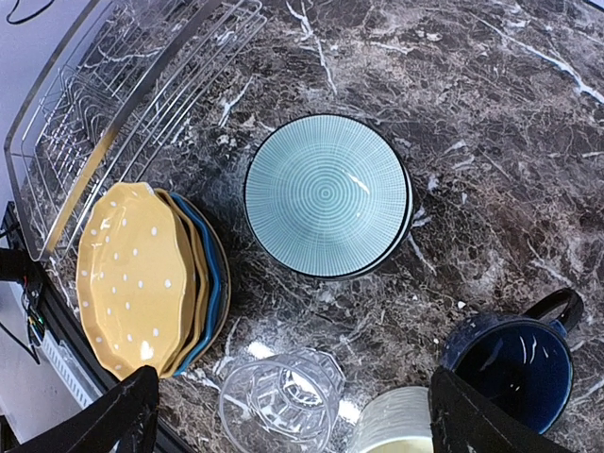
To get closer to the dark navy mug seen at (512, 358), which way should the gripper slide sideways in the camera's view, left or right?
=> right
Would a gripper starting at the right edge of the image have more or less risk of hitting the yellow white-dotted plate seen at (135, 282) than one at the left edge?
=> less
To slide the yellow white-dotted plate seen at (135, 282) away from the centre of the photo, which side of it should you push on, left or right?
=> right
